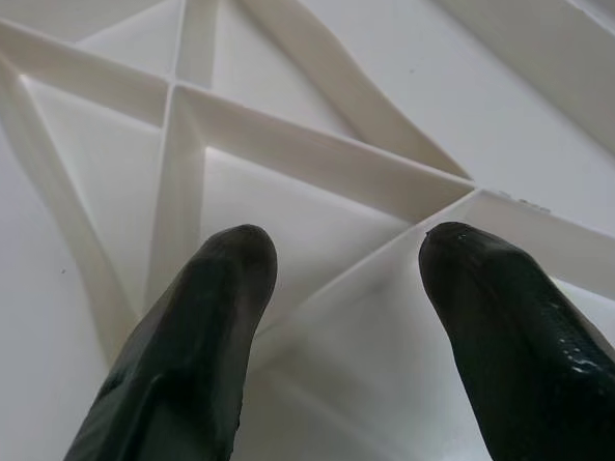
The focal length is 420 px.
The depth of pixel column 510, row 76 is sixteen centimetres.
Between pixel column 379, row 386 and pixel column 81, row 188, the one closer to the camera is pixel column 379, row 386.
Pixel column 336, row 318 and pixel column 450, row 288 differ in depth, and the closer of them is pixel column 450, row 288.
